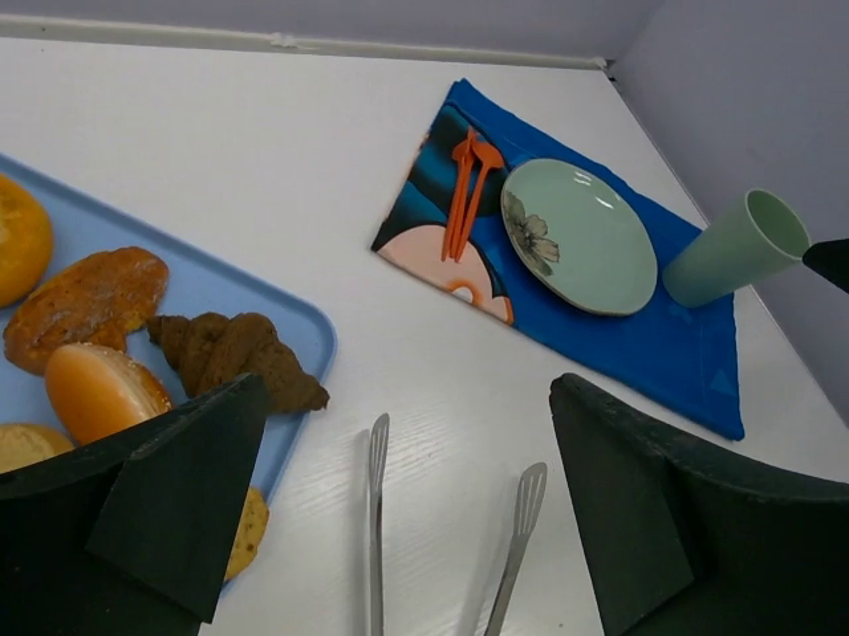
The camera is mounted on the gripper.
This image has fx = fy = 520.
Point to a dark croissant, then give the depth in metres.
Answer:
(239, 351), 0.314 m
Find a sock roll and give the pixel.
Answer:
not in frame
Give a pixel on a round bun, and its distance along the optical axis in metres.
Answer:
(100, 391), 0.278 m
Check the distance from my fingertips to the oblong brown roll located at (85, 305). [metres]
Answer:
0.264 m
